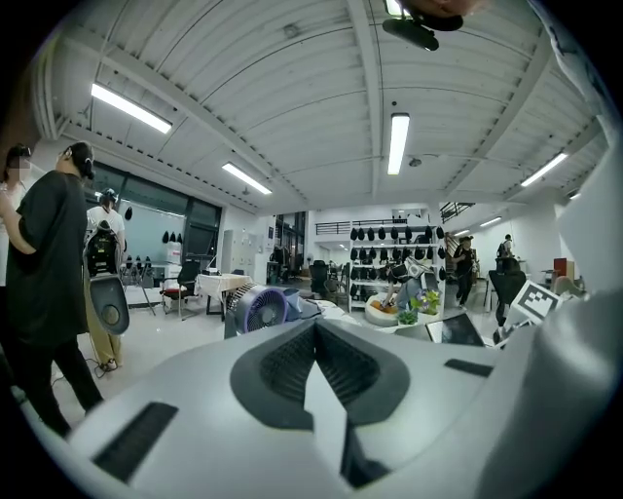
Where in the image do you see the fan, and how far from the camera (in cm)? <260, 310>, 35 cm
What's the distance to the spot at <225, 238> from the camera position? Roughly 351 cm.
